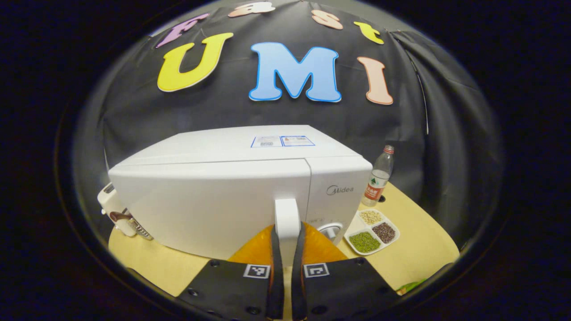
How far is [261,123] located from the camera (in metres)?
0.498

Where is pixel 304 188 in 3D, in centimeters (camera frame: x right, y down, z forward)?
(1.7, 2.8, 13.6)

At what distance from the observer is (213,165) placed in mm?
131

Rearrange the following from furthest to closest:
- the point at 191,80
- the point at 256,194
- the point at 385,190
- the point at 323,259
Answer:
the point at 385,190, the point at 191,80, the point at 256,194, the point at 323,259

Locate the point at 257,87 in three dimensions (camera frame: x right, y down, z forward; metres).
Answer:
(-0.103, -0.311, 0.443)

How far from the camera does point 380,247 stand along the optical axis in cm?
24.7

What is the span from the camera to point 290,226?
0.375 feet

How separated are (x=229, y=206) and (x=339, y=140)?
53.0 centimetres

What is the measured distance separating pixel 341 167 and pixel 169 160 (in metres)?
0.208

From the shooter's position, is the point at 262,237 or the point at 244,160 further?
the point at 244,160

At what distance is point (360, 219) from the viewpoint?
35.8cm

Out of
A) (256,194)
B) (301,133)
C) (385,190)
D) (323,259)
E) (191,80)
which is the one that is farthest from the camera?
(385,190)

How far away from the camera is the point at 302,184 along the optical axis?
0.134 m

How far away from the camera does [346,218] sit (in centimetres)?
17.9

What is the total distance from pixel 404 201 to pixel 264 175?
0.592 metres

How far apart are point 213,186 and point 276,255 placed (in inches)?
3.55

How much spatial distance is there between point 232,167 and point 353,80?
2.010ft

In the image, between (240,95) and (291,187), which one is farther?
(240,95)

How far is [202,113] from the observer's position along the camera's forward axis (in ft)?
1.405

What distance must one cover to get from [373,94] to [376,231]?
616mm

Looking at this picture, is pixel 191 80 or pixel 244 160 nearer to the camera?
pixel 244 160

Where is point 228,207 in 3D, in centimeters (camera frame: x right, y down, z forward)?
(-6.1, 5.3, 13.6)

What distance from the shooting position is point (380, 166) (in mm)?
364
